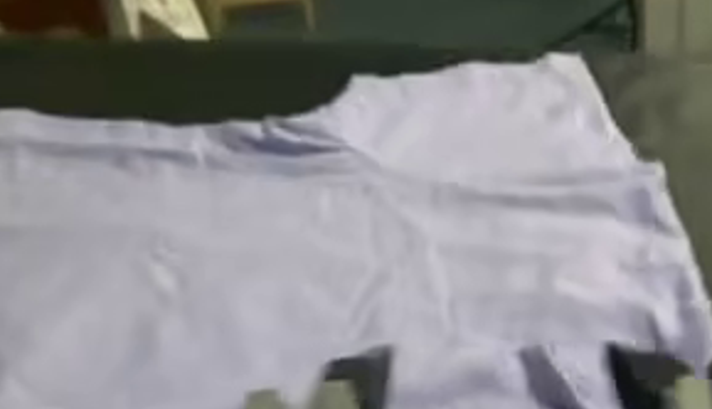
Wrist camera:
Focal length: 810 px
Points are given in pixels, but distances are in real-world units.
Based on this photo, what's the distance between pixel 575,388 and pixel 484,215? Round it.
~5 inches

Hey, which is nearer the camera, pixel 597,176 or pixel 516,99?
Pretty sure it's pixel 597,176.

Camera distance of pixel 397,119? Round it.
The depth is 19 inches.

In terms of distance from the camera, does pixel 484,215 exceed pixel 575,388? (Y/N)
Y

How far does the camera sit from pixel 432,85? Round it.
About 20 inches from the camera.

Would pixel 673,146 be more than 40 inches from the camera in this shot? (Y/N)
N

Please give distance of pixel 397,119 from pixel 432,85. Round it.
Around 2 inches, point to point.

